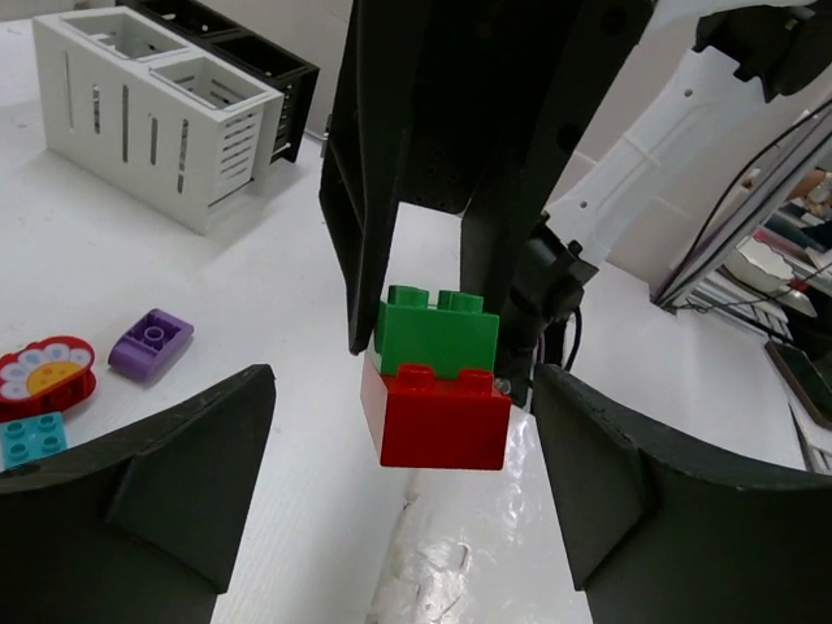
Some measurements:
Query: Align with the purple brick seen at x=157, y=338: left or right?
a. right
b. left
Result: b.
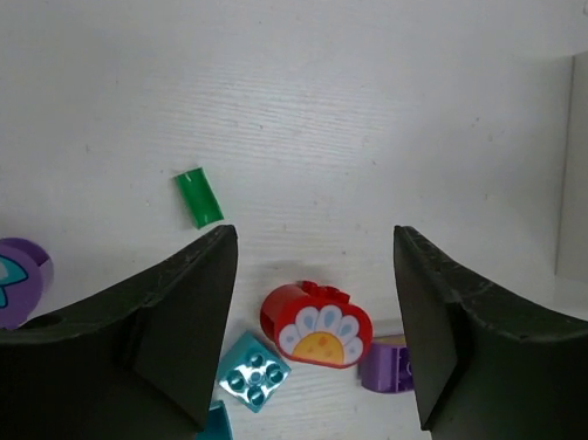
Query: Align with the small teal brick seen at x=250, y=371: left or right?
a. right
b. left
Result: b.
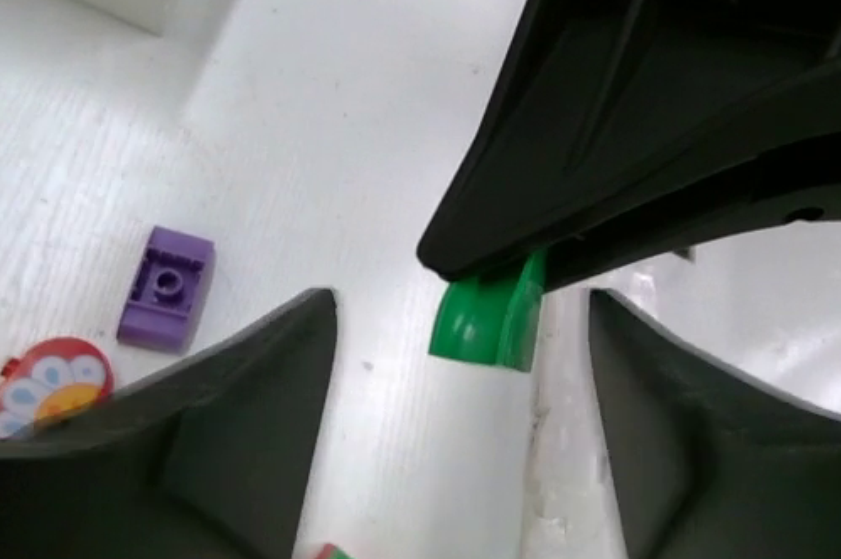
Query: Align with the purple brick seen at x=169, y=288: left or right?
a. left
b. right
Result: a.
